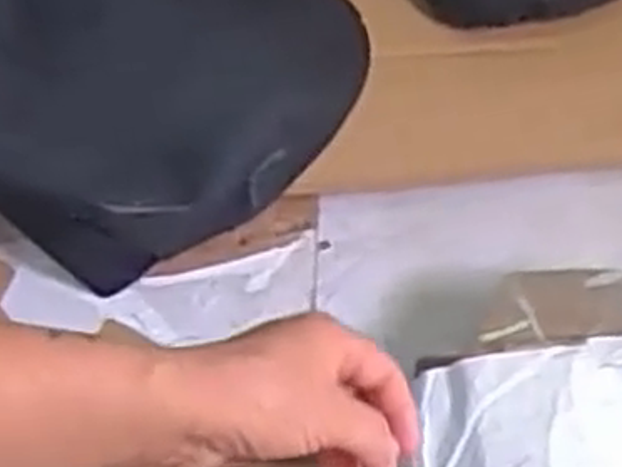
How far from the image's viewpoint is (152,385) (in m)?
0.47

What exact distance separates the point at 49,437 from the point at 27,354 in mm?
34

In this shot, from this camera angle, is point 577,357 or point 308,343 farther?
point 577,357

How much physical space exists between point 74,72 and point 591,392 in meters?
0.37

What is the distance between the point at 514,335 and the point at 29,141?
1.048 feet

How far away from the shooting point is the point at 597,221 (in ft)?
2.74

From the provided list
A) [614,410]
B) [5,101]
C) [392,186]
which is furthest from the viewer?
[392,186]

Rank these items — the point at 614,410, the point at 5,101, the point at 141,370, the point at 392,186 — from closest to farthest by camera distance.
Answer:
the point at 141,370 → the point at 614,410 → the point at 5,101 → the point at 392,186

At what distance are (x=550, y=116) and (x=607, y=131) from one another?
41 millimetres

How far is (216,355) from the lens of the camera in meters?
0.50

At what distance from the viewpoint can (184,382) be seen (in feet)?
1.58

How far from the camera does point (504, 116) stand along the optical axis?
86.1 cm

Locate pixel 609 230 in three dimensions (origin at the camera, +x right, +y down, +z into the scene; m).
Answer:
(0.203, -0.002, 0.836)

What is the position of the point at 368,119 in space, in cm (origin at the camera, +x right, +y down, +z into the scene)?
(4.0, -7.8, 85.8)

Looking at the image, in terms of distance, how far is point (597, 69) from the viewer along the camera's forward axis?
2.868 ft

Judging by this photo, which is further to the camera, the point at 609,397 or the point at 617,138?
the point at 617,138

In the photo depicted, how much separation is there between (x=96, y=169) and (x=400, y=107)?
0.738 feet

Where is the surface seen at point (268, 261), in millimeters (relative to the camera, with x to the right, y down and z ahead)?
(-28, 19, 826)

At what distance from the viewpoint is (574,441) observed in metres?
0.69

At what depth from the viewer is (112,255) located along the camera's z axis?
0.78 meters

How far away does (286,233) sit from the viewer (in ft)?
2.75

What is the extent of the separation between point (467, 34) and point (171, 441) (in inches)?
18.84

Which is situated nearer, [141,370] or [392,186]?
[141,370]
